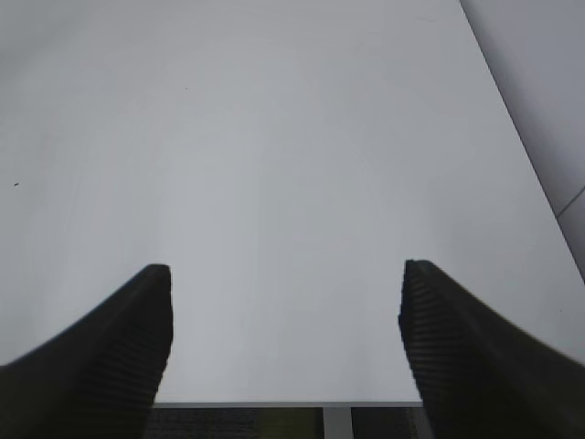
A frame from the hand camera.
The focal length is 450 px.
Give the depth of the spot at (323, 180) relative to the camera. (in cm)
44.3 cm
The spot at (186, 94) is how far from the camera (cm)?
49.9 cm
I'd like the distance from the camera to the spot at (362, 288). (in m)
0.377 m
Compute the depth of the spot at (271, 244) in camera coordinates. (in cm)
39.5 cm
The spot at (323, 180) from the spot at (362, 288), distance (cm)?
11.8 cm
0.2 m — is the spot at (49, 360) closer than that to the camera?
yep
